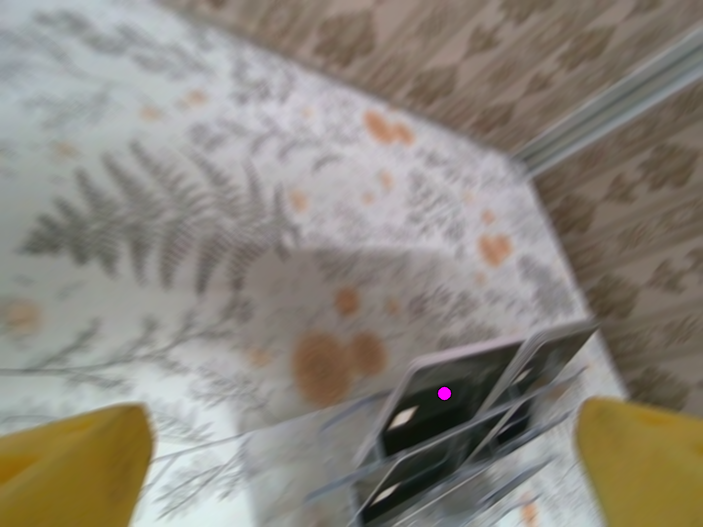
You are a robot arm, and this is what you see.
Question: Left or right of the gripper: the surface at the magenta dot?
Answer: right

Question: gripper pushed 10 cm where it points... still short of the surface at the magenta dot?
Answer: no

